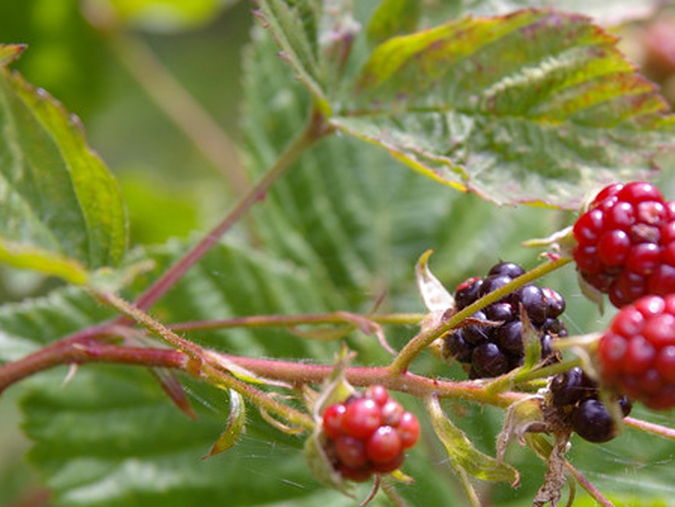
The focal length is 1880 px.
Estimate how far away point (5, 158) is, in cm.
21.2
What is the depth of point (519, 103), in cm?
24.9
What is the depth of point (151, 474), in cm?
28.1
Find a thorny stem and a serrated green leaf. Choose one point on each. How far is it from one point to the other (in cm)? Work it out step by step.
Thorny stem: at (236, 211), depth: about 24.6 cm
Serrated green leaf: at (514, 107), depth: about 24.9 cm
Difference in the image plane: about 3.9 cm
Depth difference = 24.9 - 24.6 = 0.3 cm
Straight-line distance = sqrt(difference in the image plane^2 + depth difference^2) = sqrt(3.9^2 + 0.3^2) = 3.9 cm
